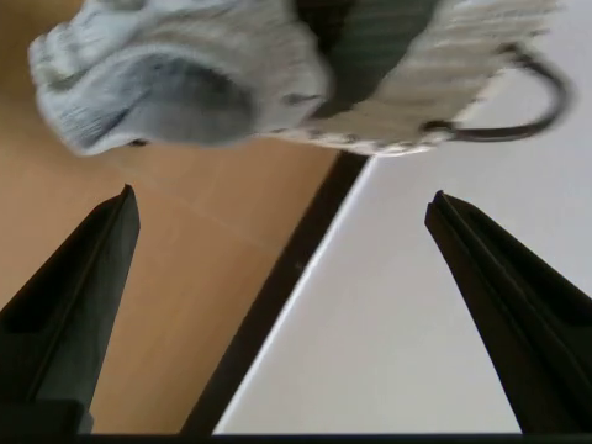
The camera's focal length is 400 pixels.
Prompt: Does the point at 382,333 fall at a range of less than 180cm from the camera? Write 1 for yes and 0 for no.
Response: 1

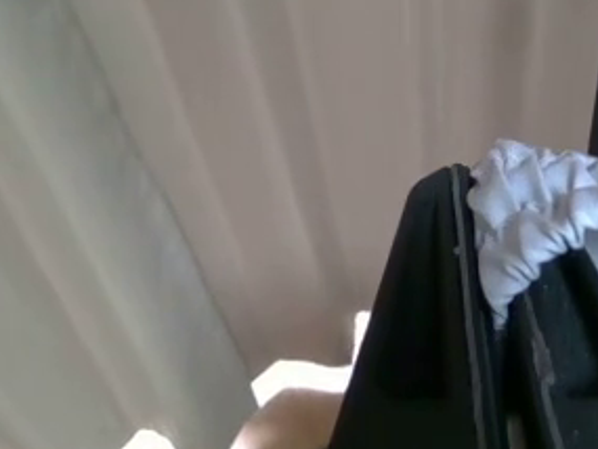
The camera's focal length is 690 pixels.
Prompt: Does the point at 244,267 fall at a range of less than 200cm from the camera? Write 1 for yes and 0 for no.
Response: 1

